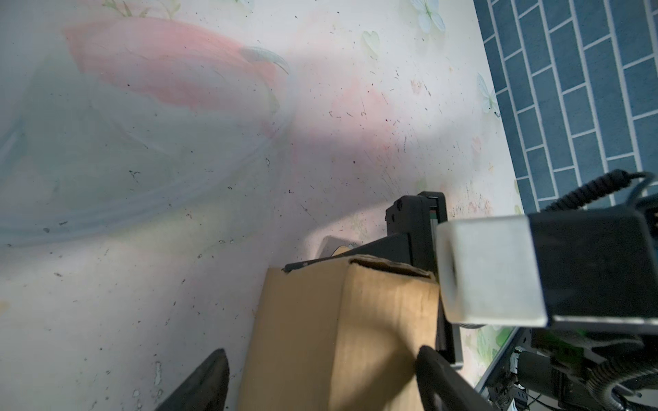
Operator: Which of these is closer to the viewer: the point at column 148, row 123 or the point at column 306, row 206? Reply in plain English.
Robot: The point at column 148, row 123 is closest.
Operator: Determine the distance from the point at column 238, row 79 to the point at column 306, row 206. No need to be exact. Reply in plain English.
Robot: 14 cm or so.
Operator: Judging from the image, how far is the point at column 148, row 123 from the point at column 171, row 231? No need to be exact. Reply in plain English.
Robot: ~9 cm
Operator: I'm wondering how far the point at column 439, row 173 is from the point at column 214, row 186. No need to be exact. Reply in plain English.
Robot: Somewhere around 36 cm.
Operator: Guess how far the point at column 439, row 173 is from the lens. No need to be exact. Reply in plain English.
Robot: 40 cm.
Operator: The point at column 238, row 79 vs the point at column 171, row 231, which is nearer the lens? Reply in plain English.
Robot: The point at column 171, row 231 is closer to the camera.
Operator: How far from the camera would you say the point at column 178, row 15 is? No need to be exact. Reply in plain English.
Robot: The point at column 178, row 15 sits about 21 cm away.
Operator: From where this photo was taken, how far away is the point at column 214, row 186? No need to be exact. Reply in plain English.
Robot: Its depth is about 22 cm.
